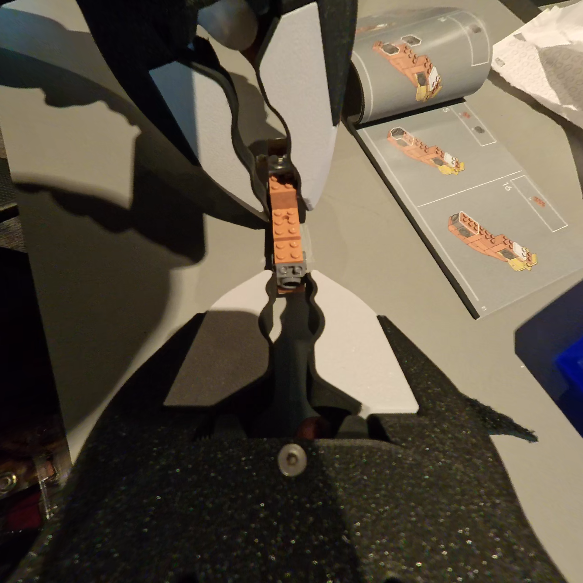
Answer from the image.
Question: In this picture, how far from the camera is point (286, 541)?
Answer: Depth: 1.6 in.

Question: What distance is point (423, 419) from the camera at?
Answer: It's about 2.4 in away.

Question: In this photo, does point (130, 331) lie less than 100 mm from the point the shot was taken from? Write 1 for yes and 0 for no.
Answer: 0

